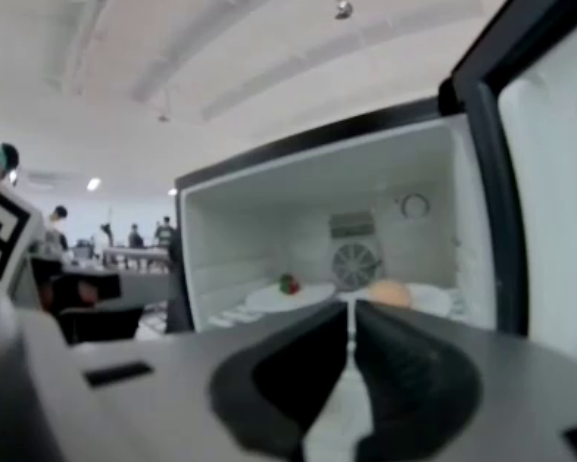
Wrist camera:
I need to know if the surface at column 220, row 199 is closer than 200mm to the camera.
no

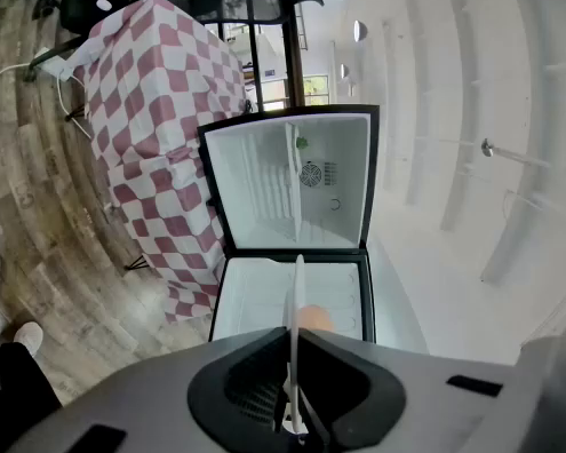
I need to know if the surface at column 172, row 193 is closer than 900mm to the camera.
yes

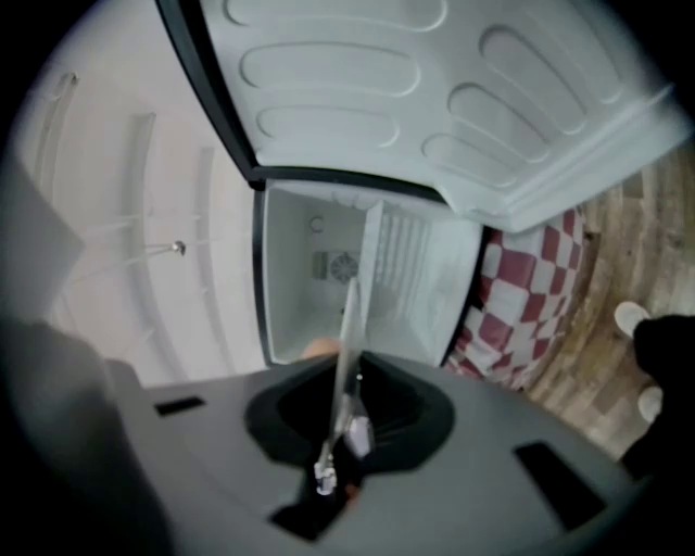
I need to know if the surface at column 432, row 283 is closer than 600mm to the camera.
yes

